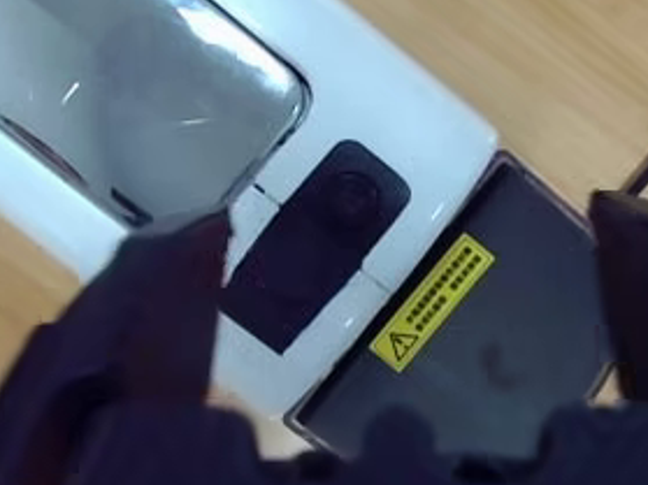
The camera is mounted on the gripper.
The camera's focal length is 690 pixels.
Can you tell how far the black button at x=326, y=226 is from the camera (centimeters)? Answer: 15.1 centimeters
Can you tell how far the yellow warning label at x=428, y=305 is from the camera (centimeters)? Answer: 20.4 centimeters
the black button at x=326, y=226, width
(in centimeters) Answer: 2.1 centimeters
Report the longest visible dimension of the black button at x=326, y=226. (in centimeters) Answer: 4.8 centimeters
